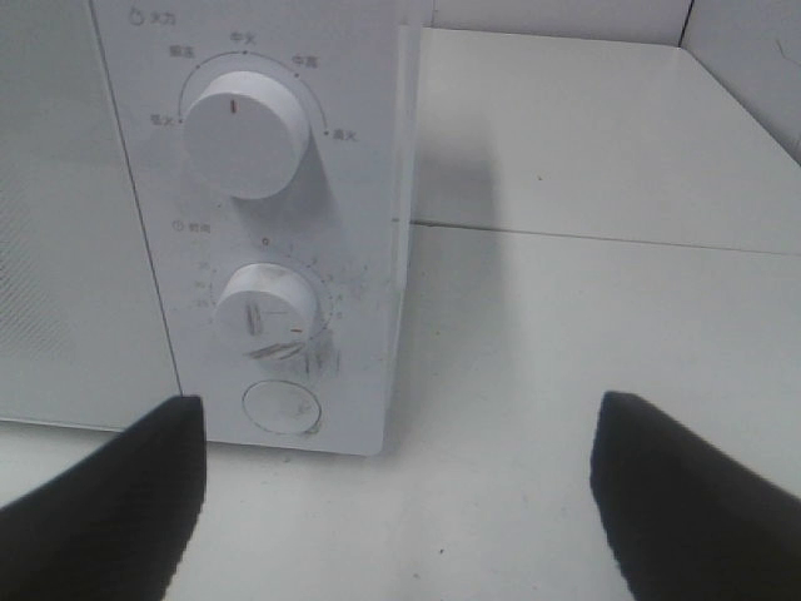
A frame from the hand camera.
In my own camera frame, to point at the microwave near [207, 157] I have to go up.
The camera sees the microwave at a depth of 197 mm.
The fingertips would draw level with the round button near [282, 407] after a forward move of 145 mm.
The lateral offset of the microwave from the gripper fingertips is 59 mm left.
